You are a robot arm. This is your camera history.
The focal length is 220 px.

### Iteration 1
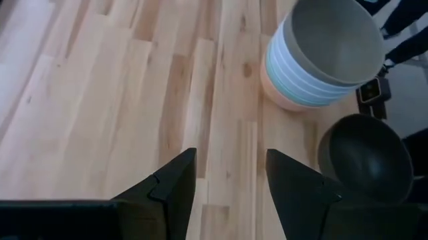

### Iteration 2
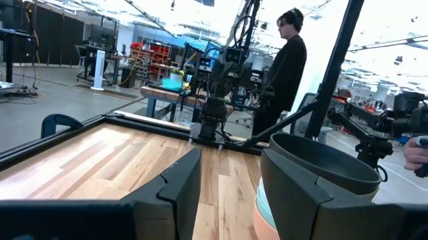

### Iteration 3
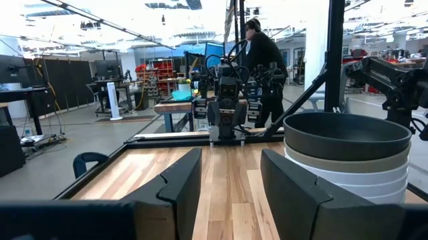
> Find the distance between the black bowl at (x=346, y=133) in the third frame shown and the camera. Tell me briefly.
About 34.3 cm from the camera.
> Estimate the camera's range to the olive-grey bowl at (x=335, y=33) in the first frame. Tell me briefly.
Estimated at 34.1 cm.
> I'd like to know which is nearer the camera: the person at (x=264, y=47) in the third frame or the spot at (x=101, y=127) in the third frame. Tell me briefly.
The person at (x=264, y=47) in the third frame, I think.
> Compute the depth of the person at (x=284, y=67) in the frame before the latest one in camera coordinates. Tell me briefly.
Roughly 180.6 cm.
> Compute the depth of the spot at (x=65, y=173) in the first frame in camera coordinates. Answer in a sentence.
The depth is 32.1 cm.
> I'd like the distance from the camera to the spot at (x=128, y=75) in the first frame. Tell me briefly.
Looks like 39.2 cm.
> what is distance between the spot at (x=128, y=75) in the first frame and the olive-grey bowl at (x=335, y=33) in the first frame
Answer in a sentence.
I'd say 35.7 cm.
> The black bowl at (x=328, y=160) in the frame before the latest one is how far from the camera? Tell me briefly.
Maybe 36.0 cm.
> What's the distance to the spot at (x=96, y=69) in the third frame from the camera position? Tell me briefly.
Looks like 534.2 cm.
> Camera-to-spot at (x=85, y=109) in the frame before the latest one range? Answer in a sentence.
I'd say 360.4 cm.
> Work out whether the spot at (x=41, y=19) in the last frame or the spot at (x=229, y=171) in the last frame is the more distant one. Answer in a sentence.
The spot at (x=41, y=19) in the last frame, it's more distant.
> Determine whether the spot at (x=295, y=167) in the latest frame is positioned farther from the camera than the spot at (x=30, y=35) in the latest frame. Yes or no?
no
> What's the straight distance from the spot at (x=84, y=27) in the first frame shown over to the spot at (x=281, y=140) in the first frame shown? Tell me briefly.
Roughly 43.1 cm in a straight line.
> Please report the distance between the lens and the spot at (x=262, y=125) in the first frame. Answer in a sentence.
I'd say 40.9 cm.
